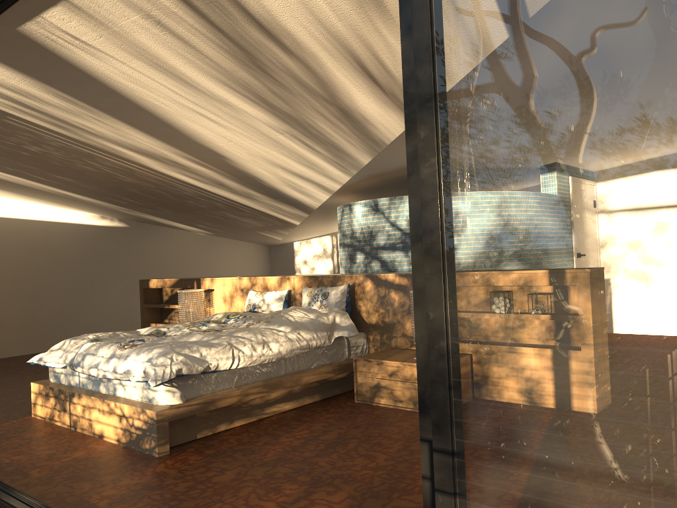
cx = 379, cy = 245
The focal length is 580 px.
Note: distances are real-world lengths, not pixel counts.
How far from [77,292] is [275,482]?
6.93 m

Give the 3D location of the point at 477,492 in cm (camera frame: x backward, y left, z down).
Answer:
(-124, -21, 52)

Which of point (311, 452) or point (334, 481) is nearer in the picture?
point (334, 481)

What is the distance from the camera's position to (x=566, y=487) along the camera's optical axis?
112cm

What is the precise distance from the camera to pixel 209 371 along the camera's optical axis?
3819 mm

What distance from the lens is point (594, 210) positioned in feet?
3.55

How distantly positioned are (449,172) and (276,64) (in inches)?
99.4

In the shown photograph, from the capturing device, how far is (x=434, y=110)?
129cm

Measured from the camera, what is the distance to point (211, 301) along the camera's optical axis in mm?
6597

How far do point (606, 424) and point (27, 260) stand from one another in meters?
8.85

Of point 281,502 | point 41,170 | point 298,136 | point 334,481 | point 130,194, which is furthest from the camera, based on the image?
point 130,194

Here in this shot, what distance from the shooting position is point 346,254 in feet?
21.6

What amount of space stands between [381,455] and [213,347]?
54.7 inches

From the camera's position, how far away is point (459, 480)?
127 centimetres

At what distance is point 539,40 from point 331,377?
3.97 metres

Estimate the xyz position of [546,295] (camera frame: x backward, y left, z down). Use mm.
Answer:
(-1140, -326, 98)

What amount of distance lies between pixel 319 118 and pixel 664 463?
373 centimetres

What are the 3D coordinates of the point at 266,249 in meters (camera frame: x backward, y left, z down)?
(-11.53, 2.22, 0.07)

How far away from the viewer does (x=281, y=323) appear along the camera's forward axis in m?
4.66

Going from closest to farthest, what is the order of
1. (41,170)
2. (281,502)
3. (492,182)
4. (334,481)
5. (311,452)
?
(492,182)
(281,502)
(334,481)
(311,452)
(41,170)

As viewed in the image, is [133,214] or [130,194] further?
[133,214]

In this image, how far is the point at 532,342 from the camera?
1.16 meters
